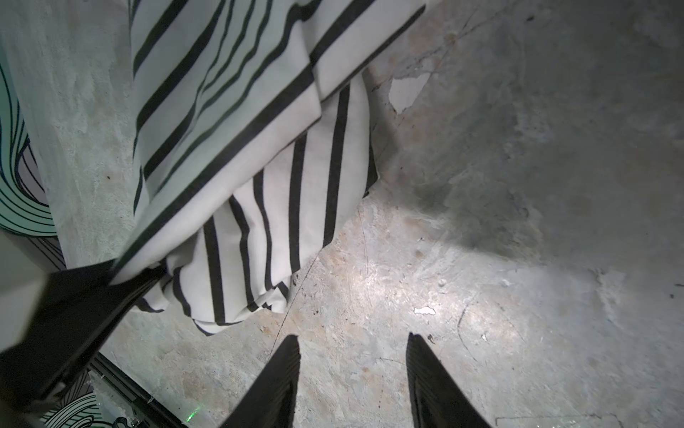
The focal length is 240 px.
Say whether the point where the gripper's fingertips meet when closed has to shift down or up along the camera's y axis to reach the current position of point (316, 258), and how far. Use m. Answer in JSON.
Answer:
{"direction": "up", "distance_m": 0.022}

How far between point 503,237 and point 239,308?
17.5 centimetres

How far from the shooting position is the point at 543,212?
103 mm

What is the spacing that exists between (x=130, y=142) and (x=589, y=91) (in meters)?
0.316

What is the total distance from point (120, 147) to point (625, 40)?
13.59 inches

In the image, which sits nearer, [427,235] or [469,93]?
[469,93]

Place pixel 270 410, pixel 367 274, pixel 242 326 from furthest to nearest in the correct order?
pixel 242 326 > pixel 367 274 > pixel 270 410

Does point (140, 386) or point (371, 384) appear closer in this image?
point (371, 384)

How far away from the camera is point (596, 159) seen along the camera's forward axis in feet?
0.305

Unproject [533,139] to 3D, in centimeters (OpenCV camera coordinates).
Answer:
(7.8, -2.8, 10.0)

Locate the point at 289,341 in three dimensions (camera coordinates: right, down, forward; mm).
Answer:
(-21, 45, 89)

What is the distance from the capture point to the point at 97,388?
1.521ft

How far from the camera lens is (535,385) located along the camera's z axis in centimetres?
12.0

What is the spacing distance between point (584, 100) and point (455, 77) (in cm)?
4.7

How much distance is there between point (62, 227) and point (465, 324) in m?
0.522

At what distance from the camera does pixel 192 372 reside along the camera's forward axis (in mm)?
279

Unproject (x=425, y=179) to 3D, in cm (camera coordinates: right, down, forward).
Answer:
(4.0, -1.5, 12.0)

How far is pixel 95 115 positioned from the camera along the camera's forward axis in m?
0.234

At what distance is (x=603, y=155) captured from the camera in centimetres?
9.2

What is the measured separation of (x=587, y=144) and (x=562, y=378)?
0.101 m

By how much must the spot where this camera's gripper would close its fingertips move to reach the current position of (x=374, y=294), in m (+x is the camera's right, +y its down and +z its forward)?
(0.017, -0.004, 0.052)

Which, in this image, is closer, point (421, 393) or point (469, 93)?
point (421, 393)

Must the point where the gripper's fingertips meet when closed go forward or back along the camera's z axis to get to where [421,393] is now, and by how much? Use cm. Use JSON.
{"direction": "back", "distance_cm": 1.8}

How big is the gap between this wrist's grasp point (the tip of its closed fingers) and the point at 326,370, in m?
0.104

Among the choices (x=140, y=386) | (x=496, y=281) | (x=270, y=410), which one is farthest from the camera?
(x=140, y=386)

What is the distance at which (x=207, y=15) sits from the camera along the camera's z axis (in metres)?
0.134

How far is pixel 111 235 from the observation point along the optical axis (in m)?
0.280
